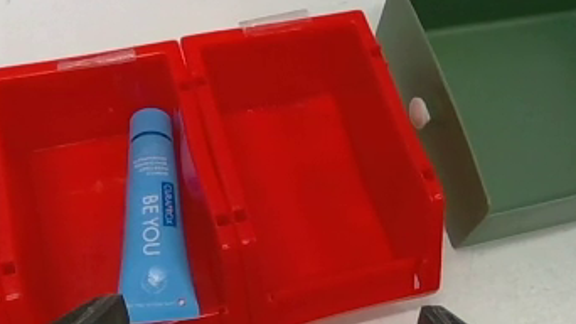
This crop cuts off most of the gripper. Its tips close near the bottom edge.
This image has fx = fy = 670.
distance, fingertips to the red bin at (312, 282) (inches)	9
